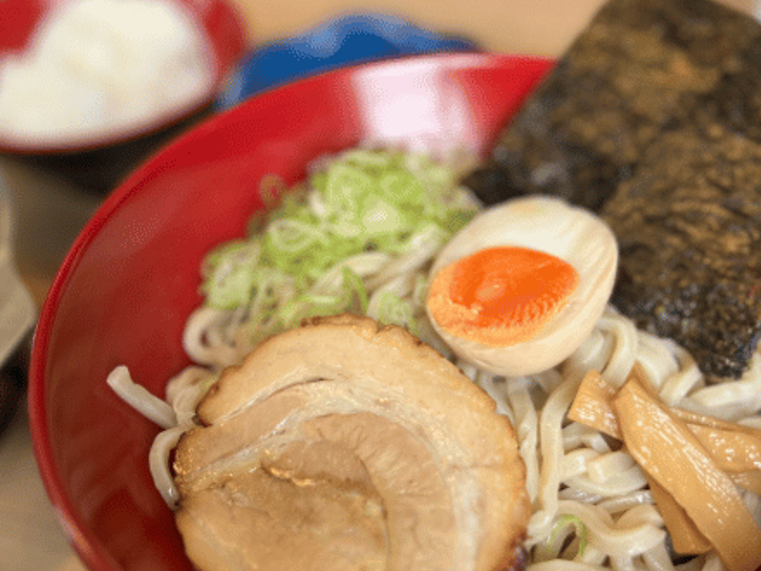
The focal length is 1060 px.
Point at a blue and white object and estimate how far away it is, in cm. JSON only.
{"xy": [334, 52], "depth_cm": 39.3}
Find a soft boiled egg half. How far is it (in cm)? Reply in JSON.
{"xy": [523, 284], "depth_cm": 27.4}
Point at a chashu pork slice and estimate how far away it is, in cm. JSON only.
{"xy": [351, 495], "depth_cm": 23.5}
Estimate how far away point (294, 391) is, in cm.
25.1
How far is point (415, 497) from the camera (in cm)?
23.2
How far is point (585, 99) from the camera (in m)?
0.322
